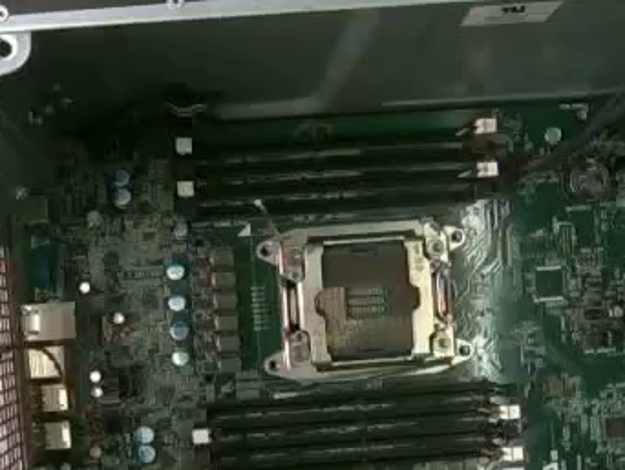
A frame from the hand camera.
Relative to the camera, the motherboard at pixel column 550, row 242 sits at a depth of 378 mm.
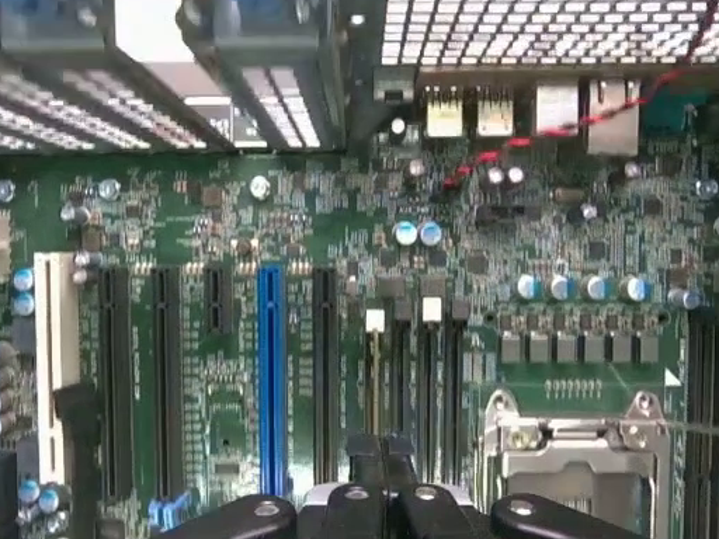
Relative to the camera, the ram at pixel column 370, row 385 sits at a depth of 214 mm.
